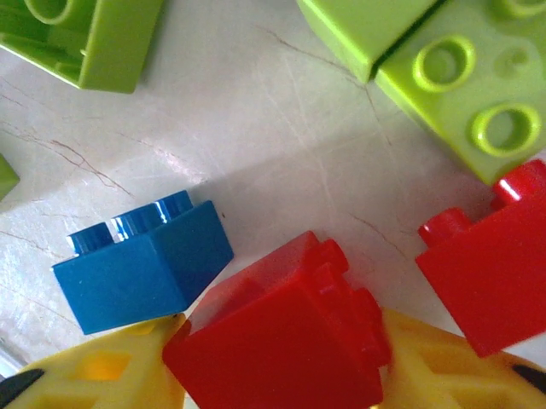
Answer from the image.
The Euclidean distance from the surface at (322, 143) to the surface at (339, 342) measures 4.8 centimetres.
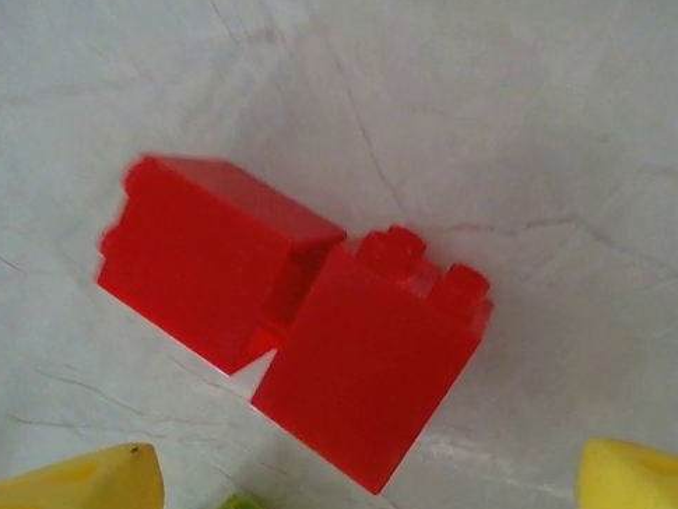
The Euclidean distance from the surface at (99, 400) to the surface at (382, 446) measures 10.3 centimetres.
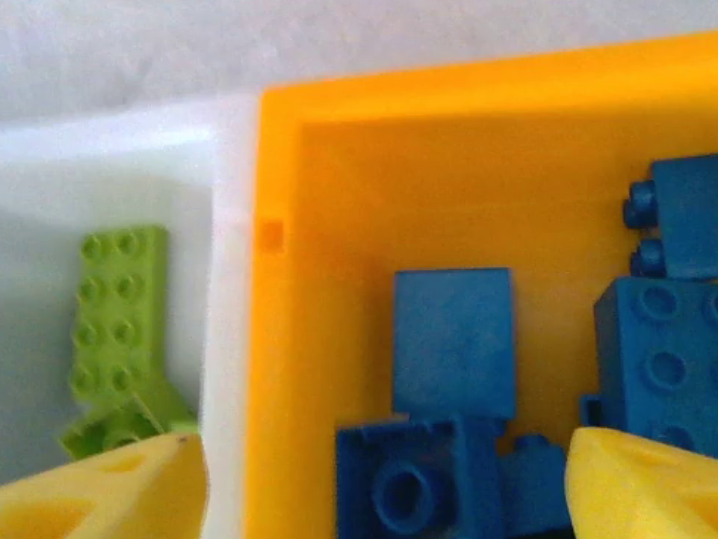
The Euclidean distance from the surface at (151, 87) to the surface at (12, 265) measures 9.0 centimetres.
